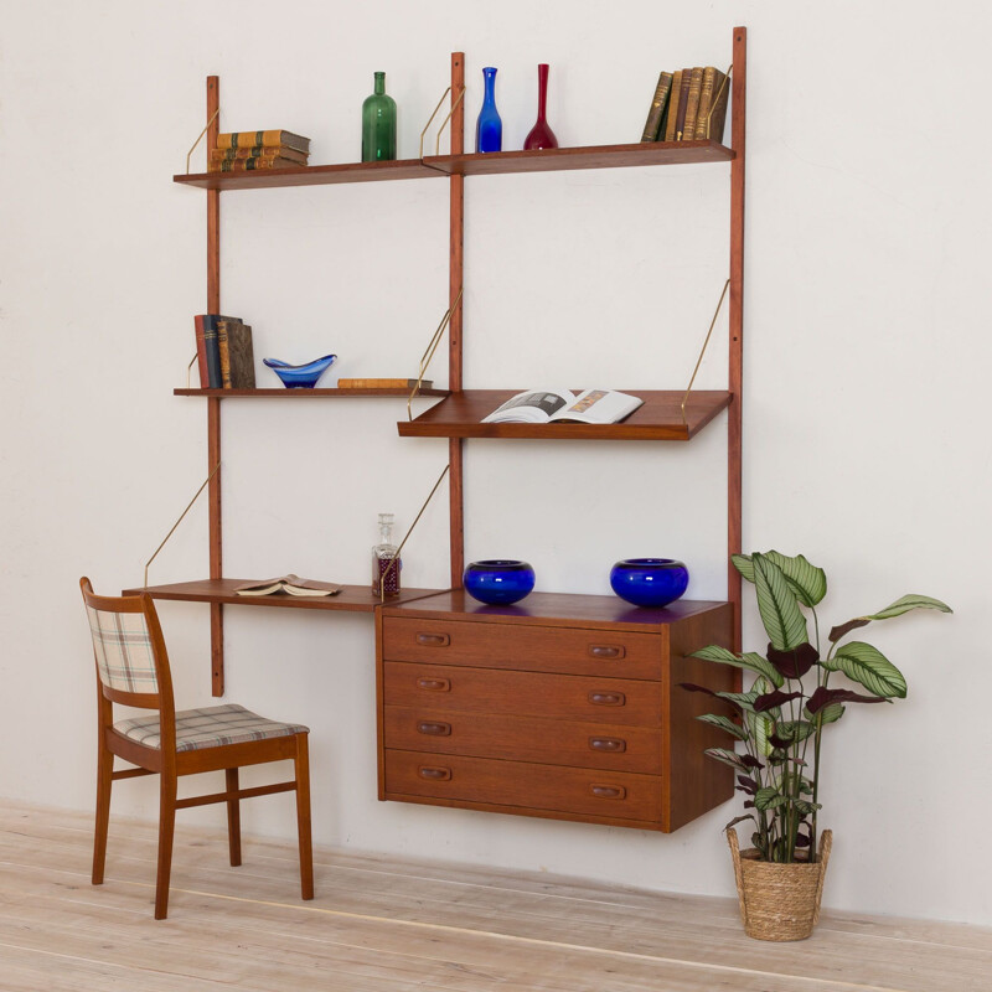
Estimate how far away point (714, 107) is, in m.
3.459
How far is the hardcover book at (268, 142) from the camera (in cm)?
400.0
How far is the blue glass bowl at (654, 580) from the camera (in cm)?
349.8
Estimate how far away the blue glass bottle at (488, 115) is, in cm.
374.6
